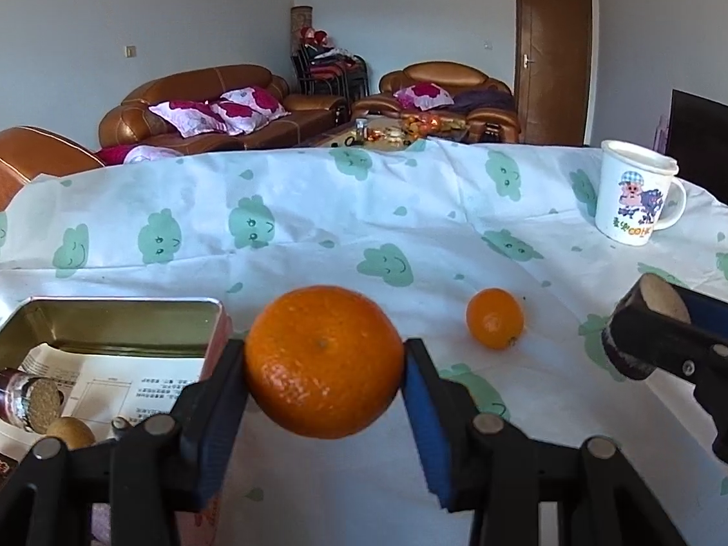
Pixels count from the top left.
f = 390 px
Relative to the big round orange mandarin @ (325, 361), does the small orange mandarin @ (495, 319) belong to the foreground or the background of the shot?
the background
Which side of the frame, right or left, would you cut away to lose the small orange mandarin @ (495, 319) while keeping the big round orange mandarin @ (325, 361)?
right
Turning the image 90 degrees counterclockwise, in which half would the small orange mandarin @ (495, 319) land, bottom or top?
top
